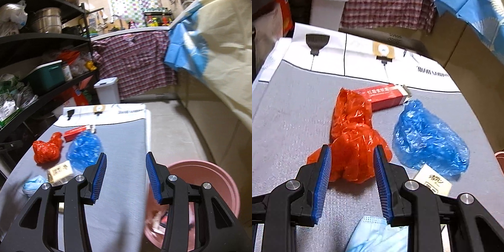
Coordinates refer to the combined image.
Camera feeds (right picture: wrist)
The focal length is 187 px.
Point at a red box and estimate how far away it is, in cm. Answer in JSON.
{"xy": [383, 95], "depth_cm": 31.6}
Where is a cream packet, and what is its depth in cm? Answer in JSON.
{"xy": [433, 178], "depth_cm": 21.3}
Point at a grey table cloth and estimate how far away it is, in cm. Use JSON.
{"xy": [280, 132], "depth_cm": 23.6}
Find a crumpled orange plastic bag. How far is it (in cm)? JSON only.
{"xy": [353, 129], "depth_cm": 18.9}
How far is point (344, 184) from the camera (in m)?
0.211
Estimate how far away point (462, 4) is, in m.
0.702
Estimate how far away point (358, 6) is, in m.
1.057
